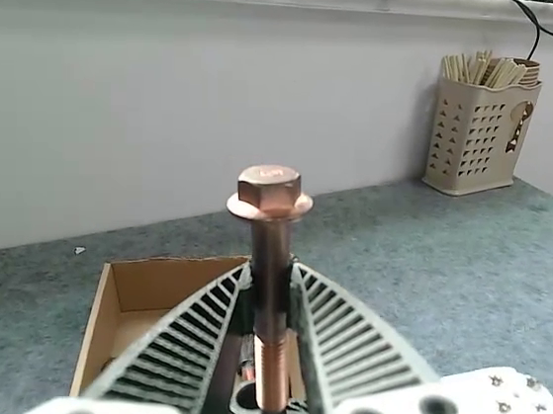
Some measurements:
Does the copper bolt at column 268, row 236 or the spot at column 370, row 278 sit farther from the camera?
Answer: the spot at column 370, row 278
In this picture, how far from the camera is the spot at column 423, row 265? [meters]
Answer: 0.482 m
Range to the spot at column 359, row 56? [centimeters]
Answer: 56.2 cm
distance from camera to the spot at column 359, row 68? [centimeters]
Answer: 57.0 cm
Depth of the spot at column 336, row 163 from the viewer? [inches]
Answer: 24.4 in
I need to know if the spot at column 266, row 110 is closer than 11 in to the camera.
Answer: no
